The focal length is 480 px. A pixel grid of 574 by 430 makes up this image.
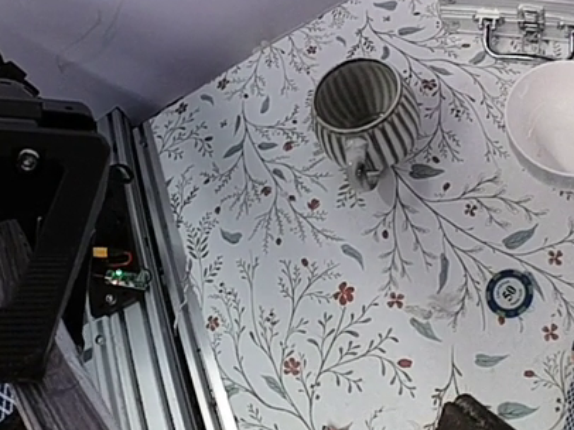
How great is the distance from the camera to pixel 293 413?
14.94 inches

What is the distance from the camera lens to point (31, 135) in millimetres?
115

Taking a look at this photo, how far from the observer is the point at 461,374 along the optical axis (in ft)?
1.135

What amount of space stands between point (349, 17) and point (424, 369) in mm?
430

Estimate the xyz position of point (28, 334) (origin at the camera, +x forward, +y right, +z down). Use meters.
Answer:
(0.080, -0.048, 0.023)

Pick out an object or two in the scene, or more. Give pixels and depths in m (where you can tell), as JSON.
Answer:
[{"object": "lone chip", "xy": [511, 293], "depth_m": 0.359}, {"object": "striped mug", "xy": [365, 111]}, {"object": "white bowl", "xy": [573, 120], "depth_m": 0.376}]

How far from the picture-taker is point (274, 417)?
1.258ft

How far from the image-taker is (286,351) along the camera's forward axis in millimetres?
409

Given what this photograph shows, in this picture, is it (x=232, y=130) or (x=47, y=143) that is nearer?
(x=47, y=143)

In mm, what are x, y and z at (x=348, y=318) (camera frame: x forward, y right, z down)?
(402, 53, 88)

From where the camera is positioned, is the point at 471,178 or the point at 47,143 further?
the point at 471,178

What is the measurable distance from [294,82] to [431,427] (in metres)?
0.401

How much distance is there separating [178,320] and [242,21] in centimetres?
41.9

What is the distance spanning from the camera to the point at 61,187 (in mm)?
112

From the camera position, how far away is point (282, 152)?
51.4 cm

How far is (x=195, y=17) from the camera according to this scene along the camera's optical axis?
0.608m

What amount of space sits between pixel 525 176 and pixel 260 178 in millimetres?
266
